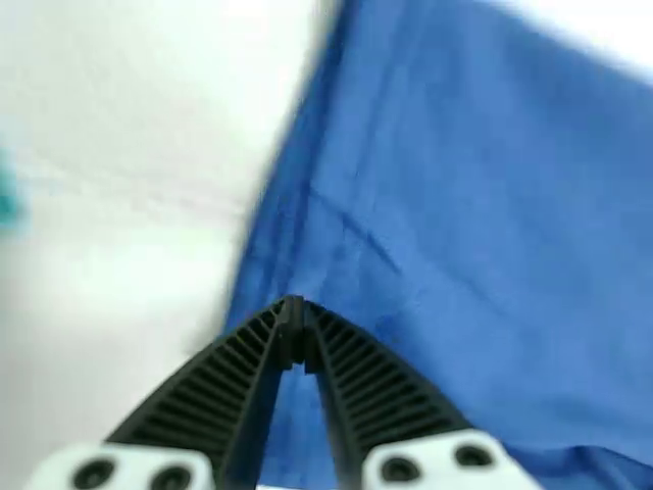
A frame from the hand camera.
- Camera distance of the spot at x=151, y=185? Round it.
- 5 in
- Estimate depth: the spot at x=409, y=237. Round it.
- 6 in
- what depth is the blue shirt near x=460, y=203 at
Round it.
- 5 in
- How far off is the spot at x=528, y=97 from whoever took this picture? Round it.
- 5 in
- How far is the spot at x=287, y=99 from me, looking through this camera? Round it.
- 5 in
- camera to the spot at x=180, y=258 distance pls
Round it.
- 6 in
